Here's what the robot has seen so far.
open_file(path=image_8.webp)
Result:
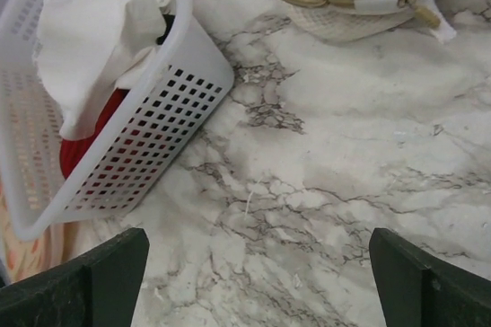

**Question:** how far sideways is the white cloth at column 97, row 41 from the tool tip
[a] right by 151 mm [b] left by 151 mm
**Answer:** b

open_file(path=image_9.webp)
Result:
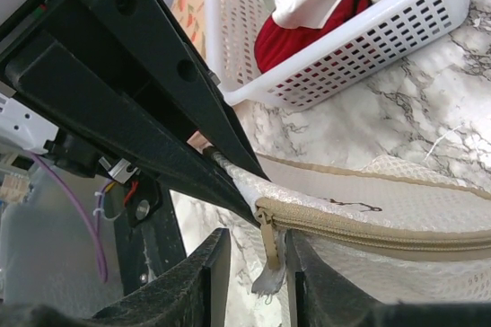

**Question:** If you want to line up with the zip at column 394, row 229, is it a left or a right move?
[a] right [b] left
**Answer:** a

